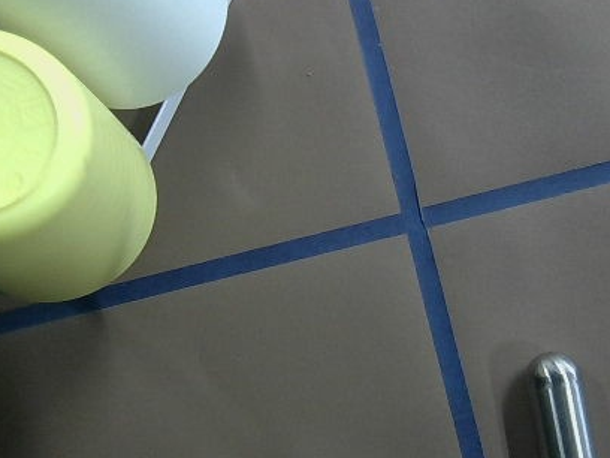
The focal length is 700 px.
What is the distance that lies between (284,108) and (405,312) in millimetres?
111

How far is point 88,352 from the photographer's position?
333 millimetres

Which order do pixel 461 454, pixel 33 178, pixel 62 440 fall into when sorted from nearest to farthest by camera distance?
pixel 33 178 → pixel 461 454 → pixel 62 440

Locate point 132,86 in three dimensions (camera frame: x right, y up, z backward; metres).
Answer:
(-0.058, 0.048, -0.241)

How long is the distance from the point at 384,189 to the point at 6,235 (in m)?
0.184

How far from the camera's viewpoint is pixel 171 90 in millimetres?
253

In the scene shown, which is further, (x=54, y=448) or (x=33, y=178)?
(x=54, y=448)

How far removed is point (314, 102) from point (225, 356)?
0.414 feet

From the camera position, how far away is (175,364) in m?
0.328

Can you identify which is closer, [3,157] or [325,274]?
[3,157]

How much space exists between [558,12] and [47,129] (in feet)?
0.791

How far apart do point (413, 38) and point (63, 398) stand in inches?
9.28

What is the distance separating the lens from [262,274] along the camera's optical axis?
326 millimetres

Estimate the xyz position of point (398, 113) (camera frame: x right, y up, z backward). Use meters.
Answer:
(0.044, 0.054, -0.325)

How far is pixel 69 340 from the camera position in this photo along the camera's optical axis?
13.15 inches

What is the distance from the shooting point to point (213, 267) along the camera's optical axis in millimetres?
329

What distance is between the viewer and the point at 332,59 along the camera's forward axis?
12.99 inches

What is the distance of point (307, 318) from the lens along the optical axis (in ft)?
1.058

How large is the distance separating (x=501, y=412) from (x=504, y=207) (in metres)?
0.094

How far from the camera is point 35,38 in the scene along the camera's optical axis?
0.676 feet

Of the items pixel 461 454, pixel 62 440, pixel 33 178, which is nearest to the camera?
pixel 33 178

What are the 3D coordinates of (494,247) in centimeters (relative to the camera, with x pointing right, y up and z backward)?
(8.7, -0.9, -31.5)

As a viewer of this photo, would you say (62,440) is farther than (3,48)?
Yes
